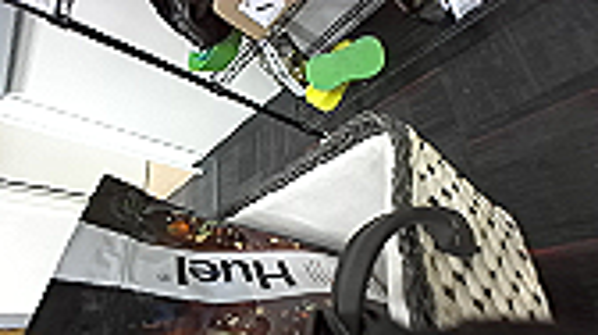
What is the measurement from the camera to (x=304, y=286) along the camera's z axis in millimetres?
257

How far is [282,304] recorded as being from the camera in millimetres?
234

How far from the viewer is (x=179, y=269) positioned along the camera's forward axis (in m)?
0.23

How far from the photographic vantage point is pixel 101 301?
0.18m

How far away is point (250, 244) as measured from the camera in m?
0.28

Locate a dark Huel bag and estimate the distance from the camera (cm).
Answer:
(222, 269), 24.5 cm

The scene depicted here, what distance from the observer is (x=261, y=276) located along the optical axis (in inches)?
9.93

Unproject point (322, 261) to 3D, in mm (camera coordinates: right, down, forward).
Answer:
(29, 85, 289)

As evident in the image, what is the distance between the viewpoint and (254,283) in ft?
0.80

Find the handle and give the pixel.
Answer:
(393, 226)

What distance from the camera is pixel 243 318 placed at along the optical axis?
0.705 feet

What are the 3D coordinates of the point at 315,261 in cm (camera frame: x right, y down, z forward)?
(2.3, 8.4, 28.6)

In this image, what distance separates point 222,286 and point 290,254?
0.245ft
